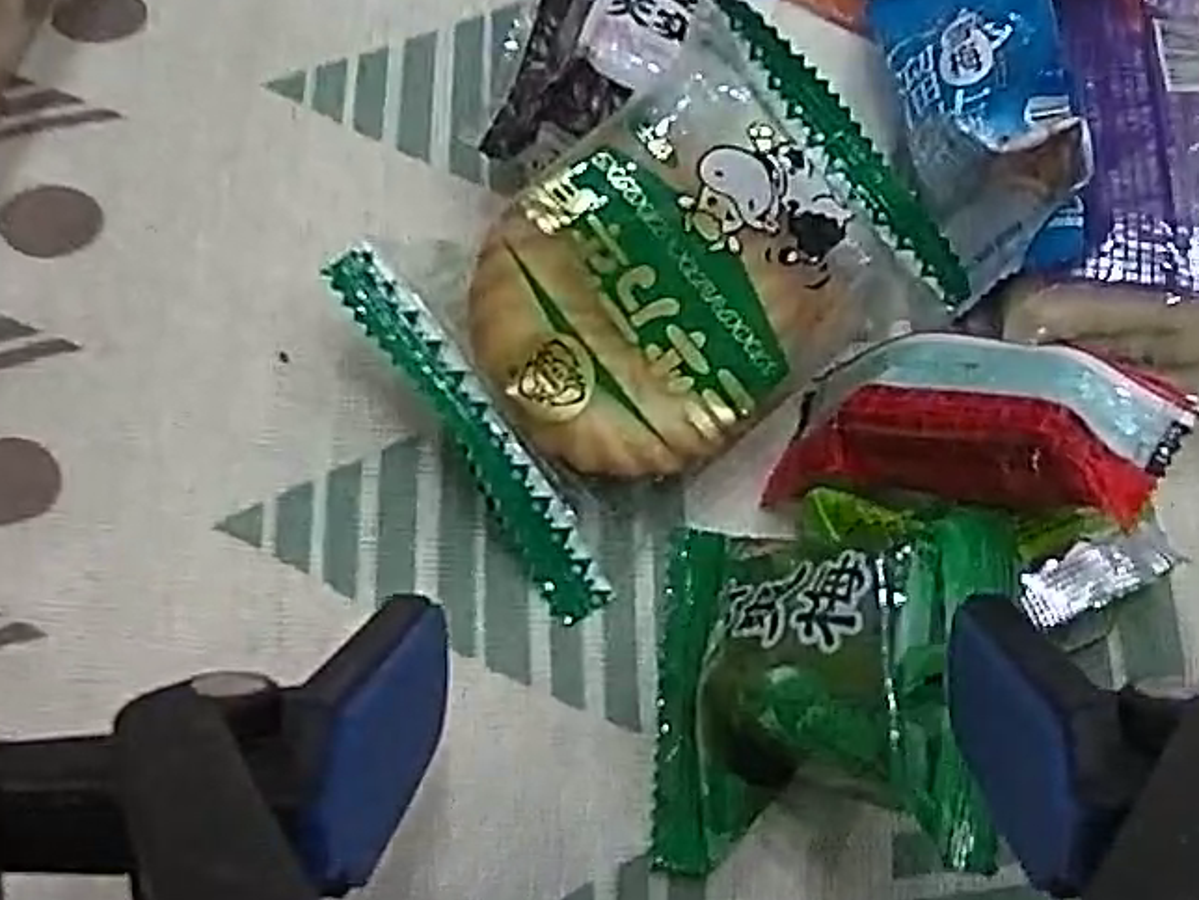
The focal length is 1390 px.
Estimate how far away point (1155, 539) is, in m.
0.203
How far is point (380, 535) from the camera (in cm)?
19.9
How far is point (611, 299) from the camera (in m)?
0.195
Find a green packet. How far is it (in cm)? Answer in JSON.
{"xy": [725, 237], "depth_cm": 19.9}
